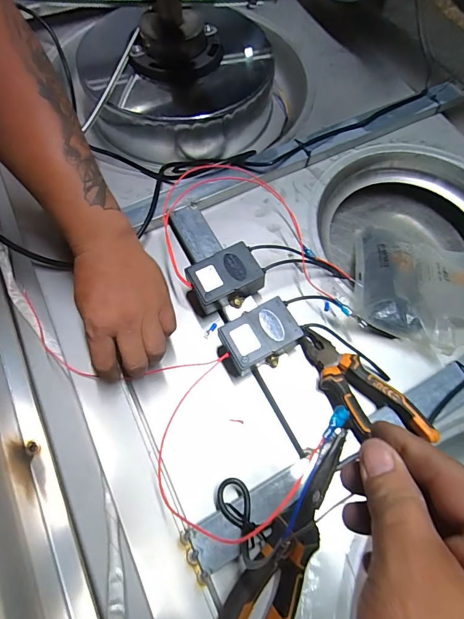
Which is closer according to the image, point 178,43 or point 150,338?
point 150,338

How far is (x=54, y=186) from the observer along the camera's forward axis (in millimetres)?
306

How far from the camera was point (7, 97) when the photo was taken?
0.271 metres

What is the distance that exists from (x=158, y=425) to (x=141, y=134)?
45.8 centimetres

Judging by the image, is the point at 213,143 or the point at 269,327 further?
the point at 213,143

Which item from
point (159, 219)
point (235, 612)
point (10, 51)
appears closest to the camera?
point (10, 51)

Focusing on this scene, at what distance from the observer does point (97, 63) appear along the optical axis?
0.662m

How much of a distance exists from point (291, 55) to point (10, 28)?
521mm

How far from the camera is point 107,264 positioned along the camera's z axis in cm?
33.1

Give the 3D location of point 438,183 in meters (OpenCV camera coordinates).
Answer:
(0.339, -0.206, 0.560)

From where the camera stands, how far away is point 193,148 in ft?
1.898

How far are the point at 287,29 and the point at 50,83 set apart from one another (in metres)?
0.556

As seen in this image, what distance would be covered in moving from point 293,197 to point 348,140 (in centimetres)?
13.8

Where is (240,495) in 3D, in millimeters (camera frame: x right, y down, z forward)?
(9, 184, 359)

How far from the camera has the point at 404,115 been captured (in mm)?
557

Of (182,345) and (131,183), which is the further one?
(131,183)

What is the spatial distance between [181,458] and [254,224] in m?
0.310

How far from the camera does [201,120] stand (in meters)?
0.533

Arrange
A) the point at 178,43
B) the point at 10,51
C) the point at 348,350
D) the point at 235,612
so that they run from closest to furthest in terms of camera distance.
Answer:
the point at 10,51 < the point at 235,612 < the point at 348,350 < the point at 178,43

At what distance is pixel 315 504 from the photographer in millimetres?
335

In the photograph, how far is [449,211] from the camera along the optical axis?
22.97 inches

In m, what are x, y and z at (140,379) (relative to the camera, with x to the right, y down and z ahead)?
(-0.101, 0.078, 0.405)

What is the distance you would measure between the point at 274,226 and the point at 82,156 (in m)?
0.264
